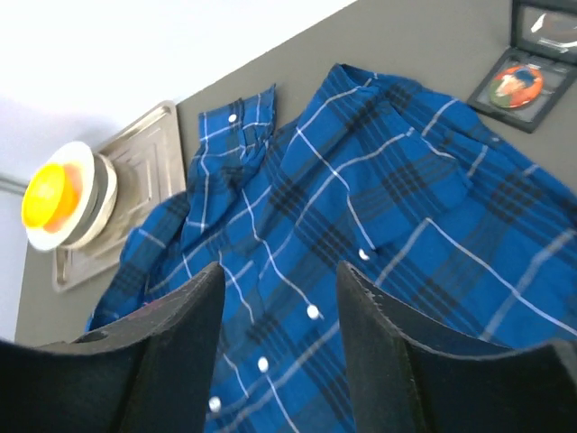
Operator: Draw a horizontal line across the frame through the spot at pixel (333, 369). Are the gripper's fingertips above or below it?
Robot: above
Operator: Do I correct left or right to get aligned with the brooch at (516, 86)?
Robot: right
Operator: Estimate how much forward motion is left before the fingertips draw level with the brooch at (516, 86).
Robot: ~24.2 centimeters
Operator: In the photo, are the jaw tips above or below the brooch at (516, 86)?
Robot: below
